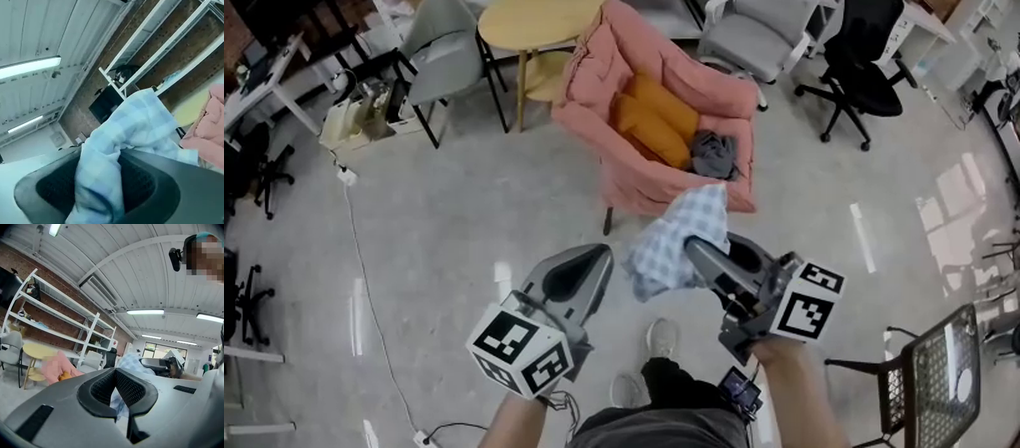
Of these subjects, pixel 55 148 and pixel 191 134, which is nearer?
pixel 191 134

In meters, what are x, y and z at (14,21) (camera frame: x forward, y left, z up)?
(1.059, 1.336, 1.194)

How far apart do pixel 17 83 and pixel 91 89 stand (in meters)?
2.039

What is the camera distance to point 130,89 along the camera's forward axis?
275.7 cm

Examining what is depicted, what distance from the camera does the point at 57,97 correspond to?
4348 mm

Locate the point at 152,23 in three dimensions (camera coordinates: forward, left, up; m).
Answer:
(1.595, -0.691, 1.391)

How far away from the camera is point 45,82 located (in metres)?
2.967

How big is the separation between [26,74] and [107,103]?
1.981 meters

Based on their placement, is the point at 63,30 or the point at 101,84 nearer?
the point at 63,30

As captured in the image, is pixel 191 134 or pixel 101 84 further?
pixel 101 84

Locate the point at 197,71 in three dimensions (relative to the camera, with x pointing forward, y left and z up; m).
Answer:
(1.830, -1.509, 0.647)

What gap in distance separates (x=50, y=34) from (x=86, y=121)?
324.0 cm

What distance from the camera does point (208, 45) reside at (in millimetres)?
1539

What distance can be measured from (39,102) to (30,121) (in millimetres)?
707

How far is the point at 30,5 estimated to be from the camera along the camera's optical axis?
1016 mm

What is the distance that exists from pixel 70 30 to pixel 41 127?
4.798 meters

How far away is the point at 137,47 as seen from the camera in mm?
2138

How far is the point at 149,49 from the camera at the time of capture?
6.993 feet

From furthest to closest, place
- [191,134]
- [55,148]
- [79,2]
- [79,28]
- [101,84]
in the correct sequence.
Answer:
1. [55,148]
2. [101,84]
3. [79,28]
4. [79,2]
5. [191,134]

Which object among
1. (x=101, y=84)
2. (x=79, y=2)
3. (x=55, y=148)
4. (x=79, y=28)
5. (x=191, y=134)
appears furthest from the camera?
(x=55, y=148)

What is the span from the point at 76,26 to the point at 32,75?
1498mm

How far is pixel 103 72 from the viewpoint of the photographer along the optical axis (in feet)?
7.178

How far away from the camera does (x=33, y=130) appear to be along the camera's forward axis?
4.902m
